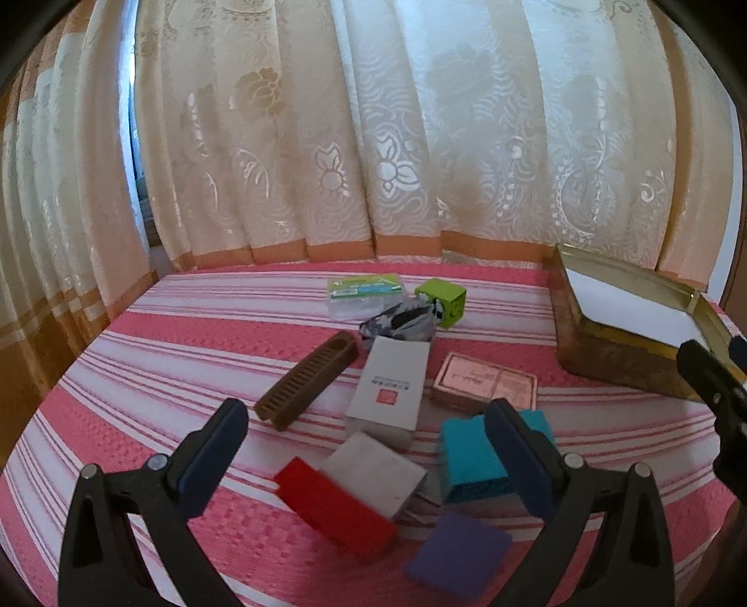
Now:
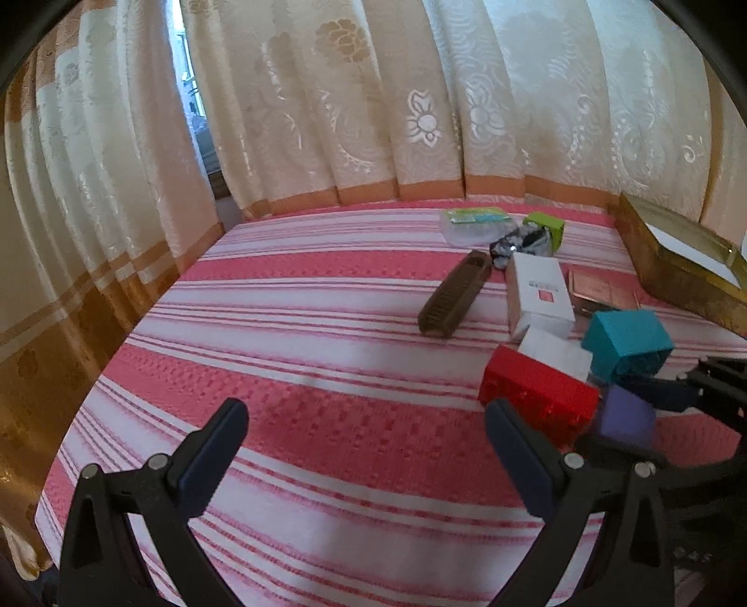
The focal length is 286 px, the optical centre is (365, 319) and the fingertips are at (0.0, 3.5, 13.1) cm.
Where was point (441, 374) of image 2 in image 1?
[263, 467]
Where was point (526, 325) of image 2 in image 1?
[353, 430]
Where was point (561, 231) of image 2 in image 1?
[461, 300]
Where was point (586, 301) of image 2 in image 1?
[453, 396]
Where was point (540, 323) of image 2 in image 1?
[371, 429]
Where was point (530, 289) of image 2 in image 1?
[370, 388]
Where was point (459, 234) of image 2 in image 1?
[339, 307]
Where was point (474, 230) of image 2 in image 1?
[355, 304]
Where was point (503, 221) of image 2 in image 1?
[391, 292]
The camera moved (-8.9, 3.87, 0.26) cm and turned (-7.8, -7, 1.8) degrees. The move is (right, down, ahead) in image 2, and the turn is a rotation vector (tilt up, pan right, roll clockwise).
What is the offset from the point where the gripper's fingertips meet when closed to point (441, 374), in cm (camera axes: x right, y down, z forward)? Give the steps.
Same point in image 1: (263, 467)
Lens distortion: too large to triangulate
Depth ≈ 17.1 cm
Right of the camera ≈ 4.7 cm
Down from the camera ≈ 3.4 cm
From the fingertips = (right, down, depth) - fingertips = (4.7, 3.4, 17.1) - (0.0, 3.5, 13.1) = (4.7, -0.1, 4.0) cm
Between the fingers? no
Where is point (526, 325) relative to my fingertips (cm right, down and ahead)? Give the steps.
Same point in image 1: (353, 430)
Lens distortion: too large to triangulate
Depth ≈ 16.4 cm
Right of the camera ≈ 10.4 cm
Down from the camera ≈ 0.4 cm
From the fingertips = (right, down, depth) - fingertips = (10.4, 0.4, 16.4) - (0.0, 3.5, 13.1) = (10.4, -3.1, 3.3) cm
Between the fingers? no
